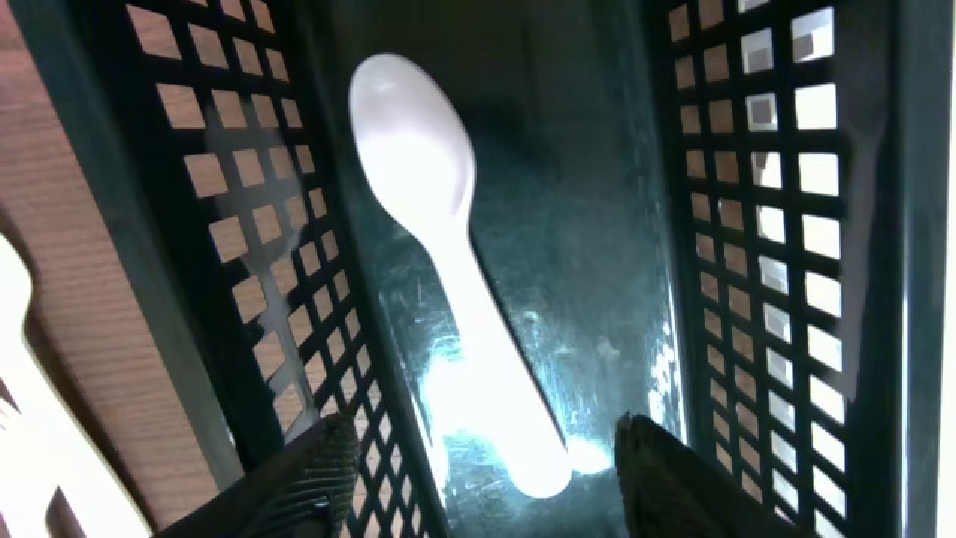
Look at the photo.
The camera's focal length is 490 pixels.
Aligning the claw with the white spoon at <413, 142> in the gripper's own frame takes 1.9 cm left and 4.3 cm up.
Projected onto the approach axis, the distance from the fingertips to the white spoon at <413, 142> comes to 7.4 cm.
